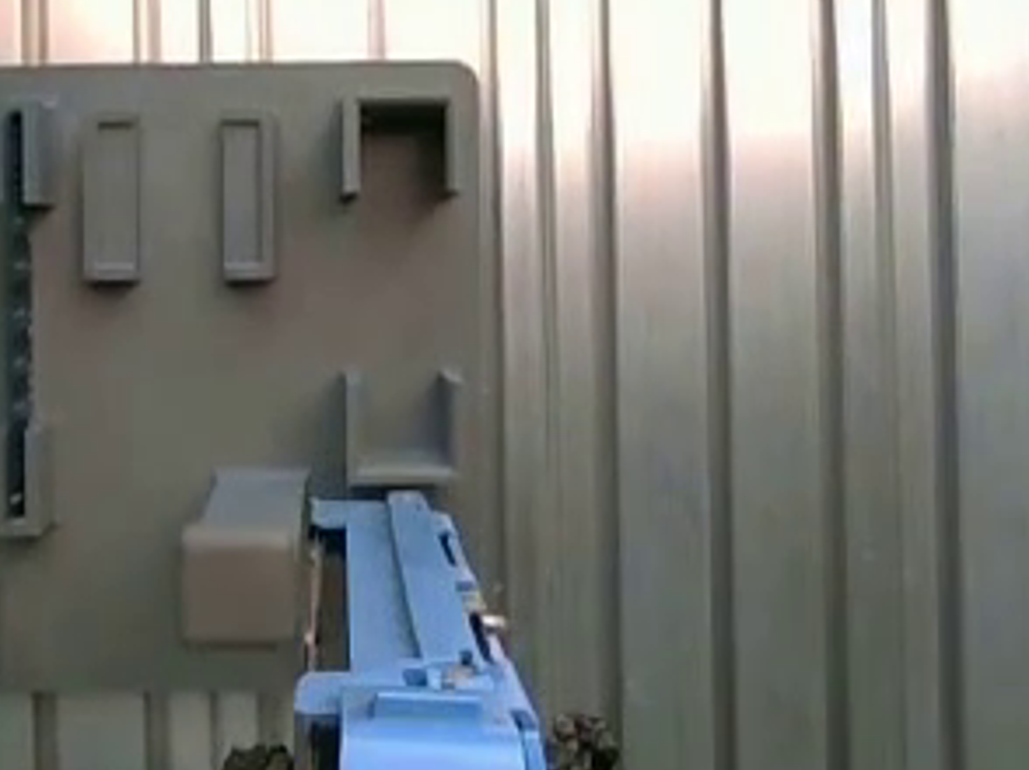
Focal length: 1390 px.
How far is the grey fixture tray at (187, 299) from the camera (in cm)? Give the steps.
Physical size ≈ 21.4 cm
Edge pixels: (182, 67), (191, 686)
Size in the image = √((191 - 182)² + (686 - 67)²) = 619 px
Depth = focal length · physical size / size in the image = 1390 · 21.4 / 619 = 48.1 cm
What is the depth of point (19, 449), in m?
0.464
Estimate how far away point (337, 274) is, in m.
0.475
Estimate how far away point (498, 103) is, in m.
0.487
